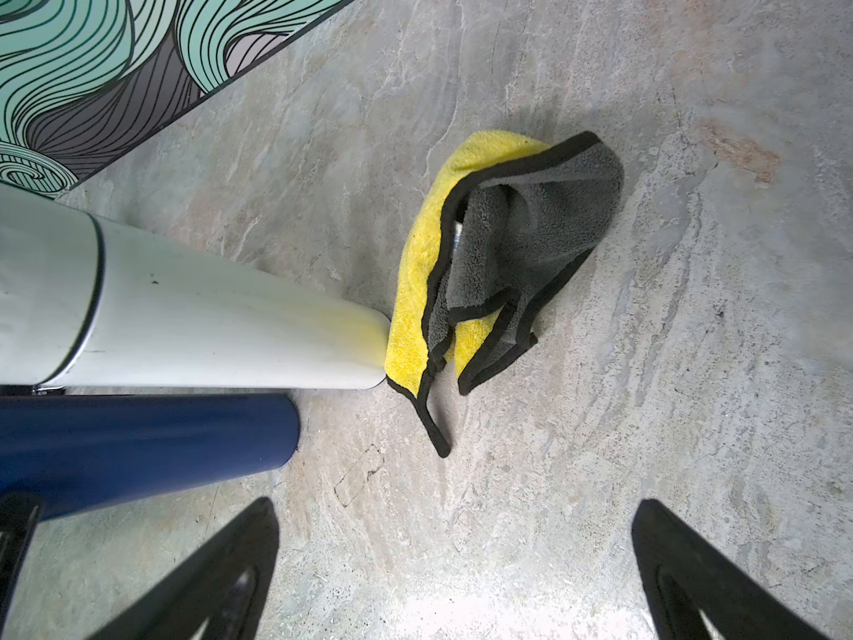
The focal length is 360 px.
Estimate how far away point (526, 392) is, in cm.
25.5
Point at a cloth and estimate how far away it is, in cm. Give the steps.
Pixel: (483, 250)
Edges: (412, 227), (541, 310)
Size in pixels = √((541 − 412)² + (310 − 227)²) = 153 px
True size ≈ 9.5 cm
Depth = focal length × true size / size in pixels = 360 × 9.5 / 153 = 22.4 cm
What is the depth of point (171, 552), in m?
0.37
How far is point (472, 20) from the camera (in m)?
0.33
